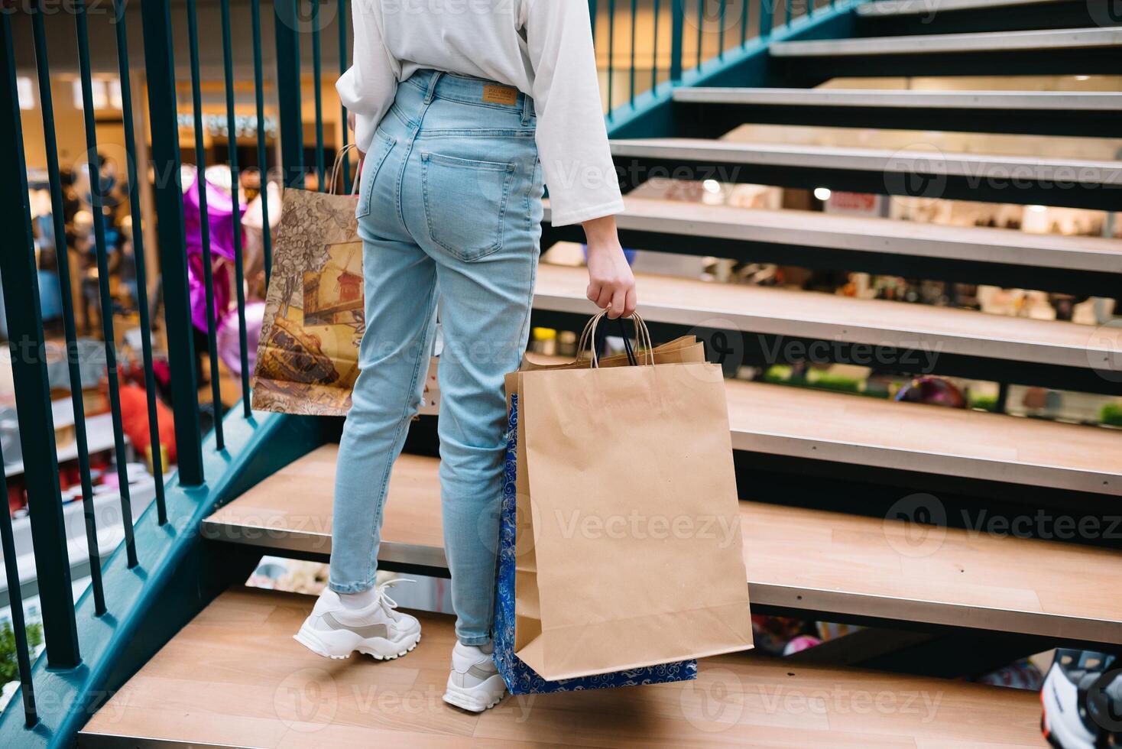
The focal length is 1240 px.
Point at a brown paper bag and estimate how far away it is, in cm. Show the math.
Position in the image: (625, 518)
Edges: (628, 666), (639, 323)
Size in the image = √((639 - 628)² + (666 - 323)²) = 343 px
Actual size ≈ 54.5 cm
Distance = focal length × actual size / size in the image = 1240 × 54.5 / 343 = 197.0 cm
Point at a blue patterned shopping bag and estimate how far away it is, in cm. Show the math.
Position in the image: (506, 609)
Edges: (510, 396), (589, 688)
Size in the image = √((589 - 510)² + (688 - 396)²) = 302 px
Actual size ≈ 51.0 cm
Distance = focal length × actual size / size in the image = 1240 × 51.0 / 302 = 209.4 cm
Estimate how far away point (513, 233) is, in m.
2.002
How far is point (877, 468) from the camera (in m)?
2.583
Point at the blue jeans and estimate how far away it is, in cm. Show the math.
Position in the image: (482, 295)
Edges: (460, 79), (460, 640)
Size in the image = 640 - 79 = 561 px
Actual size ≈ 92.7 cm
Distance = focal length × actual size / size in the image = 1240 × 92.7 / 561 = 204.9 cm
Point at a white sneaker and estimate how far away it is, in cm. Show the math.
Position in the image: (359, 628)
Edges: (299, 628), (419, 628)
Size in the image = 419 - 299 = 120 px
Actual size ≈ 21.9 cm
Distance = focal length × actual size / size in the image = 1240 × 21.9 / 120 = 226.3 cm
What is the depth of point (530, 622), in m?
1.970
